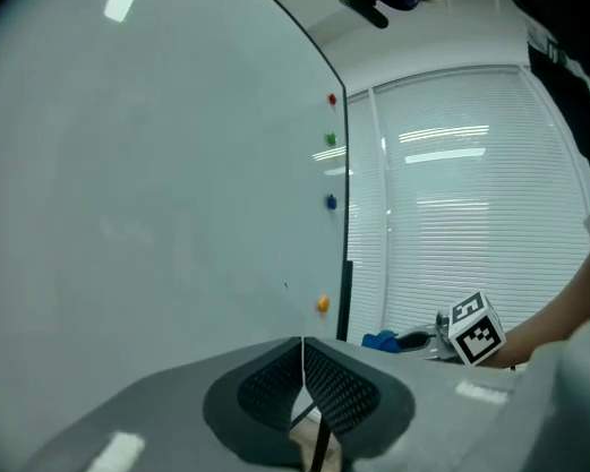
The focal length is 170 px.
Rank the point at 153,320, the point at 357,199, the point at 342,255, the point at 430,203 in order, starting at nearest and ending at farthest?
the point at 153,320 < the point at 342,255 < the point at 430,203 < the point at 357,199

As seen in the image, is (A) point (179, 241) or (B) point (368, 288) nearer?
(A) point (179, 241)

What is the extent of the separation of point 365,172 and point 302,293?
92.7 cm

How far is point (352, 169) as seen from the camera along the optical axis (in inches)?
39.31

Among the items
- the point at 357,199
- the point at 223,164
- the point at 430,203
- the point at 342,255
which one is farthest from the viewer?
the point at 357,199

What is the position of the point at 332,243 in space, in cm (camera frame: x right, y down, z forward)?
(7.0, 1.5, 31.6)

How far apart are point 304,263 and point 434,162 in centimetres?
92.2

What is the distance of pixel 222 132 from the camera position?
158 millimetres

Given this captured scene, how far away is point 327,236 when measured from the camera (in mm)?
305

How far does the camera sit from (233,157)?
16.9cm

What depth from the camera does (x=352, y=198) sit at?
978 millimetres

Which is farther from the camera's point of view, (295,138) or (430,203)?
(430,203)

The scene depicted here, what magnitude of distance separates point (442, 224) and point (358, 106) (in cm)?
94.8

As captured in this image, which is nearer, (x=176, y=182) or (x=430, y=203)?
(x=176, y=182)

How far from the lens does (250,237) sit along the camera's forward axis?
0.601 ft

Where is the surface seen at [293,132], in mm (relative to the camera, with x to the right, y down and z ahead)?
(-2, -158, 242)

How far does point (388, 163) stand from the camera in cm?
85.3

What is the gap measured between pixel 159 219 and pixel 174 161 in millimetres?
51

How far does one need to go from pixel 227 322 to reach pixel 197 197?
4.86 inches

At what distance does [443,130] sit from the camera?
2.150 feet

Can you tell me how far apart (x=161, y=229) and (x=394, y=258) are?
916 millimetres

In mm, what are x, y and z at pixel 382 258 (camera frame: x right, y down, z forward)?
(456, 114, 825)

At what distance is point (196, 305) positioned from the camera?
0.134 meters
